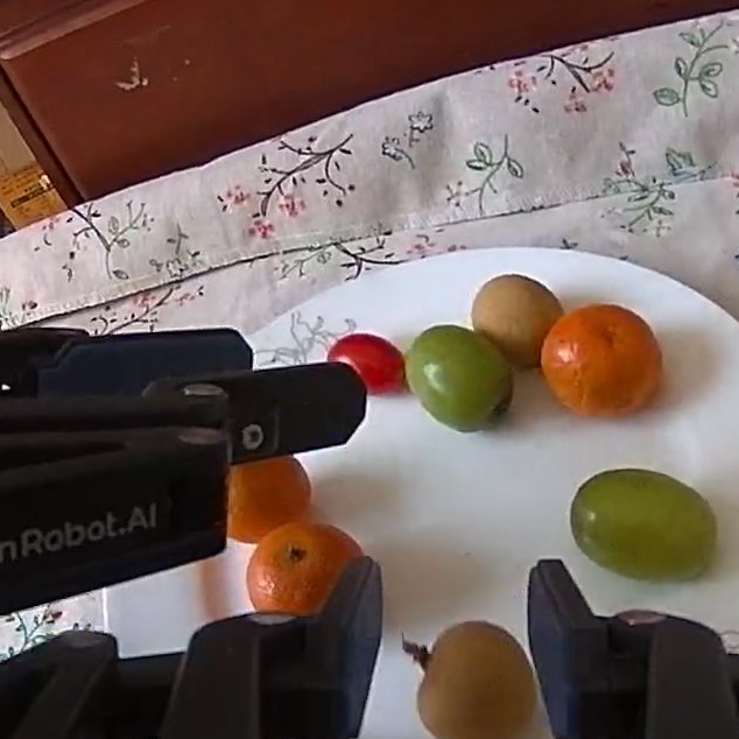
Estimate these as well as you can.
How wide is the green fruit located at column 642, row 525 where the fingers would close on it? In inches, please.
1.4 in
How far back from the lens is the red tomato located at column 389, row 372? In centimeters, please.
27.1 cm
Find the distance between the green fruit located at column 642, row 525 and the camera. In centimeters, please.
19.6 cm
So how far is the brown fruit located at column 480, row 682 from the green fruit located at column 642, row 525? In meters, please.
0.053 m
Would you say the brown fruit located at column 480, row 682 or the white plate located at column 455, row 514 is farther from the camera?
The white plate
